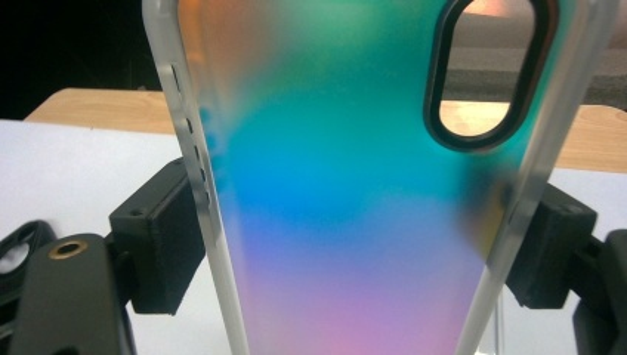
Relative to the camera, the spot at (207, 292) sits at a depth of 25 cm.
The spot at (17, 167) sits 41 cm from the camera.
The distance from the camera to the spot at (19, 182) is 39 cm.
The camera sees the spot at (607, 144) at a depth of 29 cm.
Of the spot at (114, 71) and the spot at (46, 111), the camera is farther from the spot at (114, 71).
